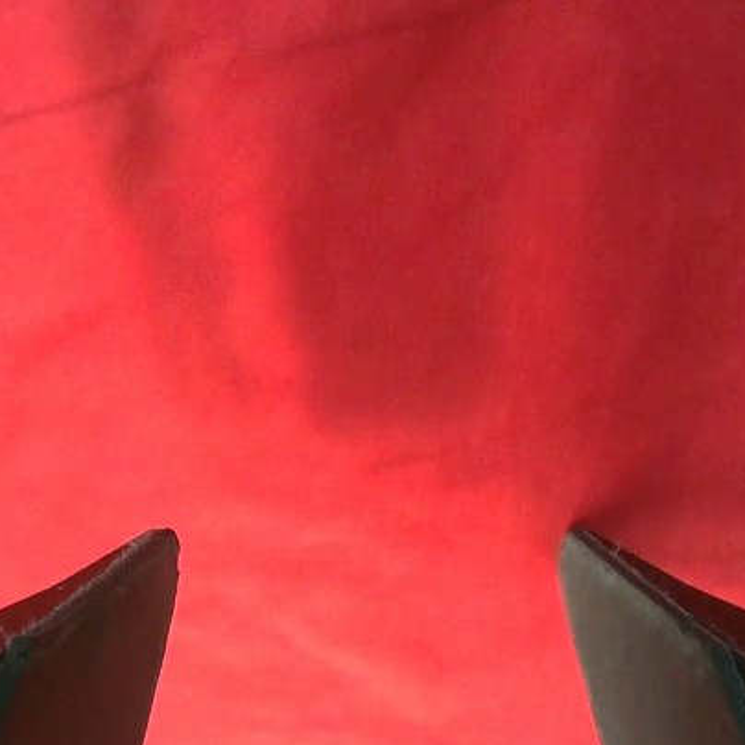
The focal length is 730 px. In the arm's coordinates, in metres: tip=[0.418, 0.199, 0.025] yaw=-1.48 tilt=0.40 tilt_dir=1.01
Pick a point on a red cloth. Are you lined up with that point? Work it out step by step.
Red cloth: pixel (358, 294)
Where the gripper would land: (387, 505)
Gap right in the picture ≈ -0.005 m
Gap up in the picture ≈ 0.050 m
Picture right, in the arm's axes = (cos(yaw), sin(yaw)) = (cos(-1.48), sin(-1.48)) = (0.091, -0.996)
Picture up, in the arm's axes = (-sin(yaw), cos(yaw)) = (0.996, 0.091)
Move = gap right · picture right + gap up · picture up = -0.005 · (0.091, -0.996) + 0.050 · (0.996, 0.091) = (0.049, 0.010) m
Target = tip + move = (0.418, 0.199) + (0.049, 0.010) = (0.467, 0.209) m
Distance to move = √(0.049² + 0.010²) = 0.050 m
Lined up (within 0.02 m)? 0.050 ≥ 0.02, so no
